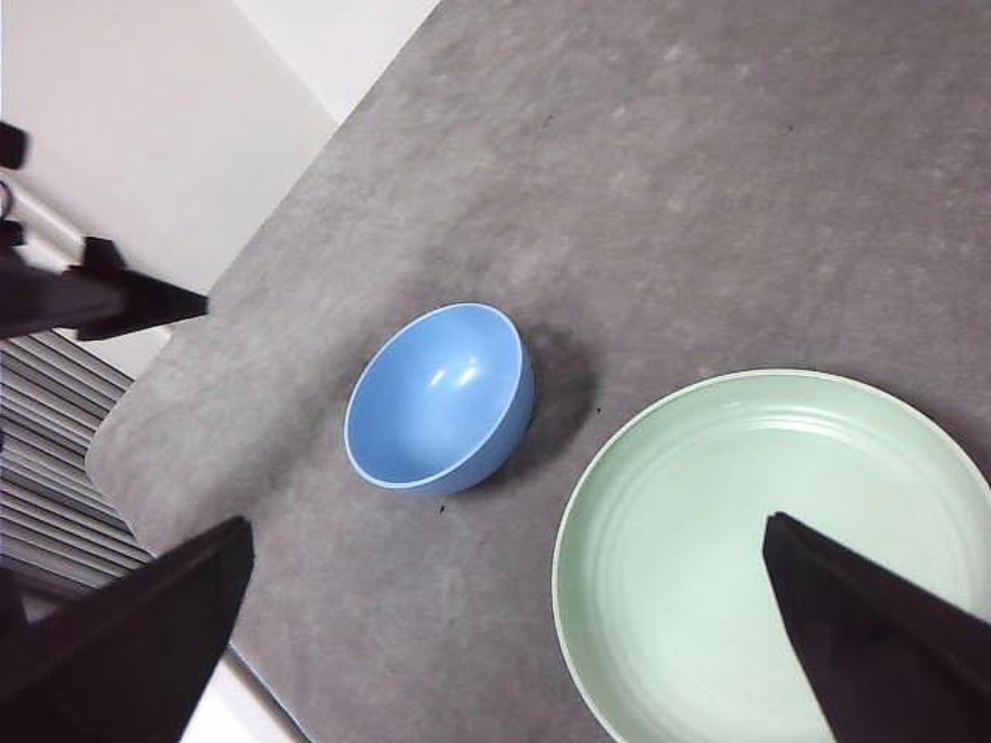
Q1. How far is the plate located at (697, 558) from the fingertips, broken down into sideways, up-down and forward-back?
A1. Along the gripper's own axes, the plate is offset from the fingertips by 9.5 cm right, 14.3 cm down and 18.9 cm forward.

Q2. How far do the fingertips need to slide left or right to match up with the bowl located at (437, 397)?
A2. The horizontal offset in the image from the tool tip to the bowl is 5.1 cm left.

Q3. How much farther forward along the tool axis is the bowl than the fingertips?
A3. The forward distance from the fingertips along the tool axis to the bowl is 35.8 cm.

